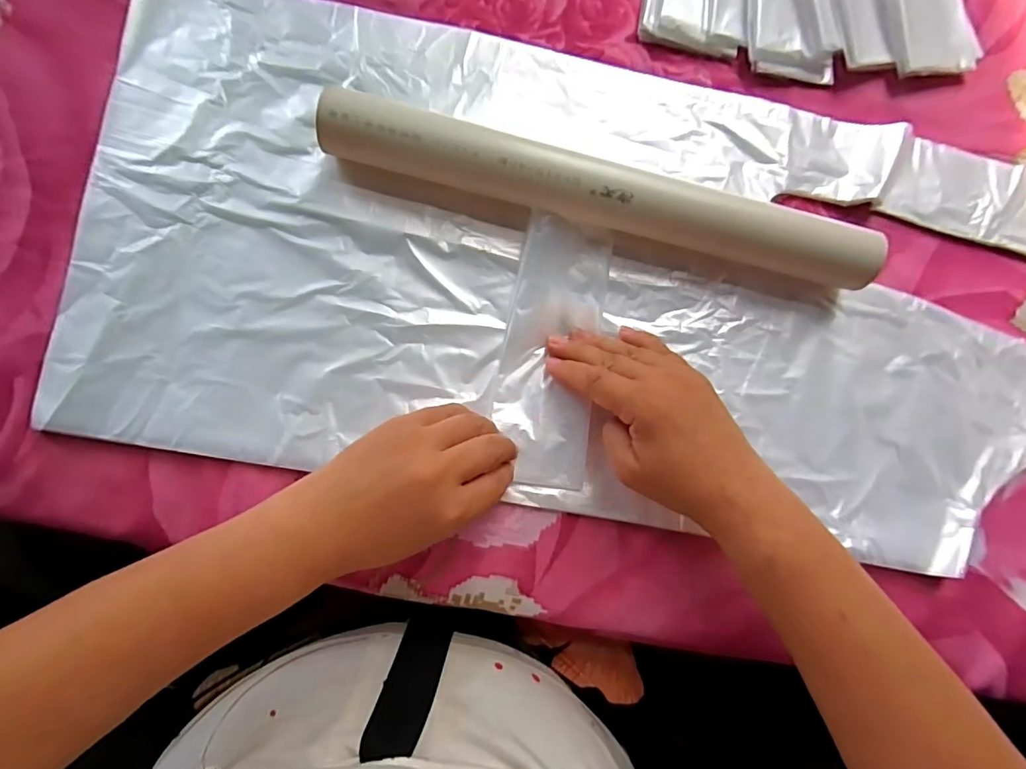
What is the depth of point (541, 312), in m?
0.320
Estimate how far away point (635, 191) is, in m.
0.292
